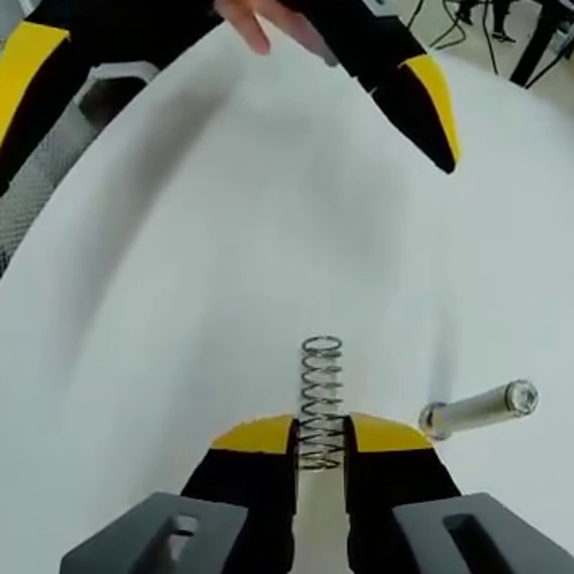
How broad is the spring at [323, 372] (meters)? Roughly 0.016 m.
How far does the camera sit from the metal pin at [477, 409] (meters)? Roughly 0.094 m.
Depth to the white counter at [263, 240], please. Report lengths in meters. Roughly 0.163 m.
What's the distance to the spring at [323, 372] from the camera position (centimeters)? Roughly 13.4 cm.
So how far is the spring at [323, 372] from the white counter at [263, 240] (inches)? Roughly 2.7 in.
